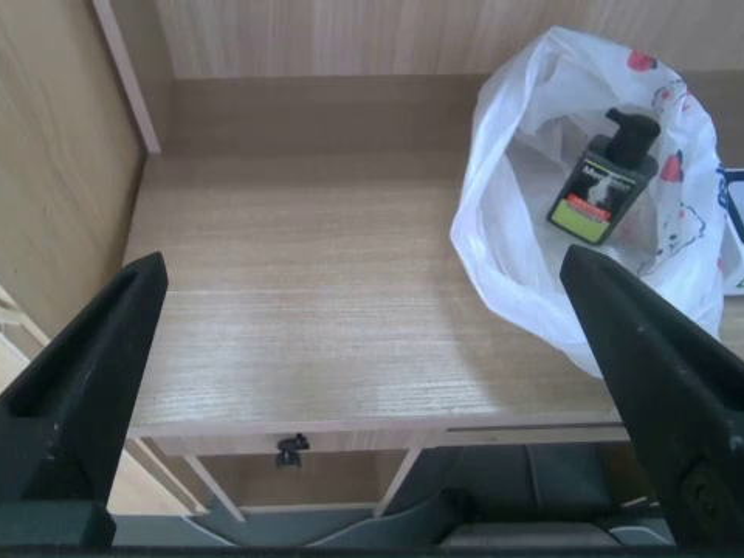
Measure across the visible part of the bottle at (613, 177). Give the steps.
True span ~ 6.2 cm
Endpoints: (580, 158), (640, 193)
Span in pixels = sqrt((640 - 580)**2 + (193 - 158)**2) = 69 px
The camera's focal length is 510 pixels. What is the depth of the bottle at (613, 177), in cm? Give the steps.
Depth = focal length * true span / span in pixels = 510 * 6.2 / 69 = 45.8 cm
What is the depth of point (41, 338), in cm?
40.9
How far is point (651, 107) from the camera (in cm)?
51.0
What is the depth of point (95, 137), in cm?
47.8
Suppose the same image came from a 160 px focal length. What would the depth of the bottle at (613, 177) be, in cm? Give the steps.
Depth = focal length * true span / span in pixels = 160 * 6.2 / 69 = 14.4 cm
